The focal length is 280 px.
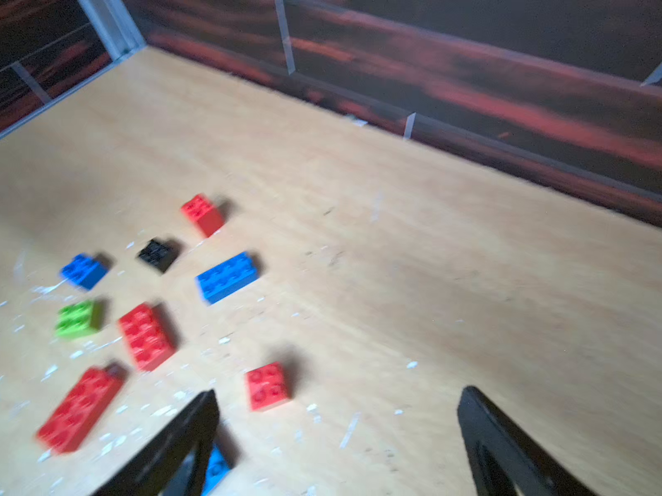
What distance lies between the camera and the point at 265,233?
0.375 m

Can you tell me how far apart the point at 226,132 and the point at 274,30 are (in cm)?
17.2

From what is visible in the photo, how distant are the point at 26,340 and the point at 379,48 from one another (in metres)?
0.552

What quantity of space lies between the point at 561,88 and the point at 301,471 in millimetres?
460

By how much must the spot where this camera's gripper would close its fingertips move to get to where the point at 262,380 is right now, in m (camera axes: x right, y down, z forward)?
(-0.064, 0.064, 0.162)

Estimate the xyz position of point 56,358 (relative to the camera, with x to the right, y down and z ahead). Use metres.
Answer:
(-0.304, 0.114, 0.309)

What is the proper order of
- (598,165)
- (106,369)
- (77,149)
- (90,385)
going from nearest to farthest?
(90,385) < (106,369) < (598,165) < (77,149)

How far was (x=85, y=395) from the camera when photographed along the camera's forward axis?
0.271 metres

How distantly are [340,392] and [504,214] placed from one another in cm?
30.5

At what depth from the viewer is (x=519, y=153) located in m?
0.385

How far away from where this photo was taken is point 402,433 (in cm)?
26.7

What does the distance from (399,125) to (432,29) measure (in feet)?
0.434

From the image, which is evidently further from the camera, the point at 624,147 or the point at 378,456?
the point at 624,147

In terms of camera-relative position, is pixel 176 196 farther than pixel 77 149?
No

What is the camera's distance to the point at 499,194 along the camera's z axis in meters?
0.396

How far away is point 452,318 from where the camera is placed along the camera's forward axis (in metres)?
0.316

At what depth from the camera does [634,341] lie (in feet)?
0.983

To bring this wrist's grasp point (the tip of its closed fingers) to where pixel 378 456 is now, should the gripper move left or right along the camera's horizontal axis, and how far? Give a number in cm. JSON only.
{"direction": "right", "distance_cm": 4.4}

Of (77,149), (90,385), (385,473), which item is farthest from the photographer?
(77,149)

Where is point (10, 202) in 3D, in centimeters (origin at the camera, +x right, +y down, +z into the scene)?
(-48.3, -6.4, 41.8)

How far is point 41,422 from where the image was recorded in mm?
281

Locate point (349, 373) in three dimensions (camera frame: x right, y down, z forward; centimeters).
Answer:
(2.0, 12.3, 29.3)

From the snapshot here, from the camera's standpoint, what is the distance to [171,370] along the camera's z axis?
0.298m

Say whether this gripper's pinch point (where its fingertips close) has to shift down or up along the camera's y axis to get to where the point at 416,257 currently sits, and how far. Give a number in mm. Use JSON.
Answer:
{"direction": "up", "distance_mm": 39}

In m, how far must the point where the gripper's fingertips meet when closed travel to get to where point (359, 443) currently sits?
0.210

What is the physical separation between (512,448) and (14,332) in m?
0.489

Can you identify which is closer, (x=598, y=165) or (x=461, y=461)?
(x=461, y=461)
